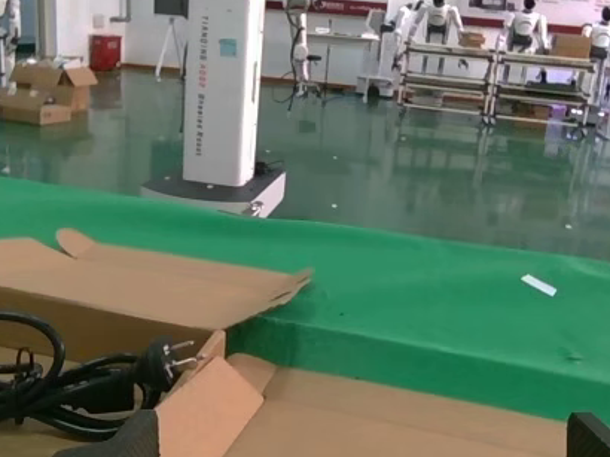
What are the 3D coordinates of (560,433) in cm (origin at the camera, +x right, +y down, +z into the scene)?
(18.8, 15.1, 43.4)

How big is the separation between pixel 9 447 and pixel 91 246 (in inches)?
13.37

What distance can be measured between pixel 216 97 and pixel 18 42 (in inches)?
170.11

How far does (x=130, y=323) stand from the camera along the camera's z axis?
0.464m

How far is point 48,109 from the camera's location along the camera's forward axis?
15.526ft

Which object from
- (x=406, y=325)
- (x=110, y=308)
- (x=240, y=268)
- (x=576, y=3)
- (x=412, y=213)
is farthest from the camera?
(x=576, y=3)

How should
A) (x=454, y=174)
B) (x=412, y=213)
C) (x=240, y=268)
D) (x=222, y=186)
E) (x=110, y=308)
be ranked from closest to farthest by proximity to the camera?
(x=110, y=308), (x=240, y=268), (x=222, y=186), (x=412, y=213), (x=454, y=174)

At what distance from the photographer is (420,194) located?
11.887 feet

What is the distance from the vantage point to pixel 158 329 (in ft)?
1.503

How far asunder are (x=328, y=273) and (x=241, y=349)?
188 millimetres

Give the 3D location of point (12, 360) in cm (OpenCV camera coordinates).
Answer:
(-23.2, 10.5, 47.4)

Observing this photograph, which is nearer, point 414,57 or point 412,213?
point 412,213

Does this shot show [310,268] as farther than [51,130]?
No

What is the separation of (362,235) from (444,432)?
37.6cm

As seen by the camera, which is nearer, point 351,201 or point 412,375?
point 412,375

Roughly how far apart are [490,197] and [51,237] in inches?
132.23

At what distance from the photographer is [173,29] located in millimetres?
6567

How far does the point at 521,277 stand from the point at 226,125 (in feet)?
6.690

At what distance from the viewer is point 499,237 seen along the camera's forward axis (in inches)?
120.86

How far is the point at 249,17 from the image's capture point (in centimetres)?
238.0

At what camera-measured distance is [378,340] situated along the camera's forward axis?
20.30 inches

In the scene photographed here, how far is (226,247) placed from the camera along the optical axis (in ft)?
2.390

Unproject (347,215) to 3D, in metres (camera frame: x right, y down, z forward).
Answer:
(0.234, -0.077, 3.211)
